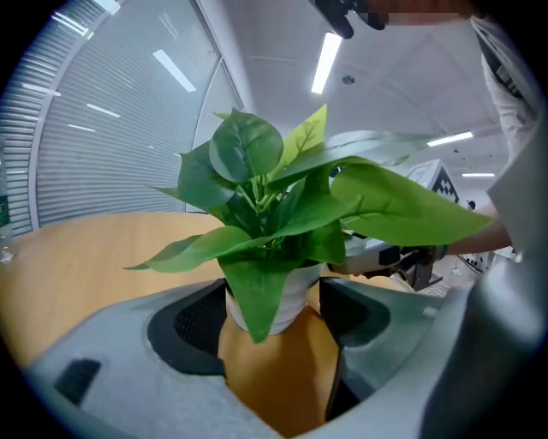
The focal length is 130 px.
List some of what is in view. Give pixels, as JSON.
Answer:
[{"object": "plant", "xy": [257, 197]}, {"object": "small white round flower pot", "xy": [295, 291]}]

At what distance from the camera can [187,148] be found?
3.185ft

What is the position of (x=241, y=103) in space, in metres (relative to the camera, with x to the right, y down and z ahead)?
(-0.590, -2.039, 1.830)

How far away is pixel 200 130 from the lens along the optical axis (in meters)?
1.07

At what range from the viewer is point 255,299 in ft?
0.21

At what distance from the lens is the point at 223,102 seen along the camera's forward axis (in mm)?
1315

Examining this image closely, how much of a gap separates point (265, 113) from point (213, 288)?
3923mm

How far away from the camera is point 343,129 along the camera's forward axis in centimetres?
282.9

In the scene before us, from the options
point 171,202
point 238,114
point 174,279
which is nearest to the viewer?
point 238,114

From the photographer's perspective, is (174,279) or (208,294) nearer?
(208,294)

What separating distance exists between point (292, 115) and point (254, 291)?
3866mm

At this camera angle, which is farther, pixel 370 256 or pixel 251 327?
pixel 370 256

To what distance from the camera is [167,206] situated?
0.88m

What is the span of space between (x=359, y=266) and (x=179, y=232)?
44.0 centimetres

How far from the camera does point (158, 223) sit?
0.38 m

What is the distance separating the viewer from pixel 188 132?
0.92 metres

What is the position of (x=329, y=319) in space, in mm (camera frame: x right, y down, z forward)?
(38, 70, 71)

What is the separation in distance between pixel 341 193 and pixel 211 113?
1.73 metres
